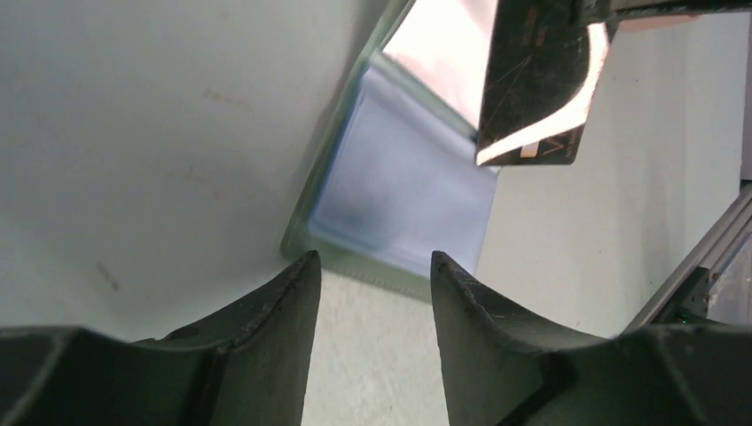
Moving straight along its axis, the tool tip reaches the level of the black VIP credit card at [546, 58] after 8.5 centimetres.
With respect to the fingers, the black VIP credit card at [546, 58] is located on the right.
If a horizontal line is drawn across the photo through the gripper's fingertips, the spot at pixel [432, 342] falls below it.
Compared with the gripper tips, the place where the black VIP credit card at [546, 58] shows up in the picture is higher.
